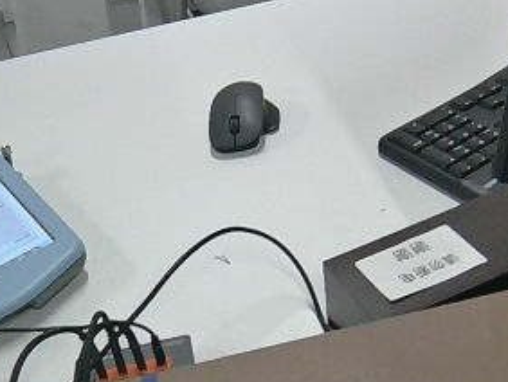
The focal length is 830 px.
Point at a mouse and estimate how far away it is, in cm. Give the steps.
Location: (242, 118)
Edge pixels: (209, 123), (278, 112)
Span in pixels = sqrt((278 - 209)**2 + (123 - 112)**2) = 70 px
True span ~ 7.7 cm
Distance = focal length * true span / span in pixels = 830 * 7.7 / 70 = 91.3 cm
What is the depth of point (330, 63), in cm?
95.8
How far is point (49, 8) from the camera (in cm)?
230.5
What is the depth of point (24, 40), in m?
2.35
